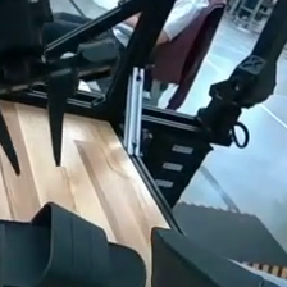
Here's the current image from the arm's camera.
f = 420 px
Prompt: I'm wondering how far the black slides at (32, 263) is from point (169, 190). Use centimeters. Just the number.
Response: 61

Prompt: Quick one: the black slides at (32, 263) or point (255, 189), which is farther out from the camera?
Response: point (255, 189)

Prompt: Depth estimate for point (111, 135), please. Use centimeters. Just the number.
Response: 78

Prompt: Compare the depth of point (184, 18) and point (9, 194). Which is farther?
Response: point (184, 18)

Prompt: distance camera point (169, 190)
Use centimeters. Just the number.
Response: 97

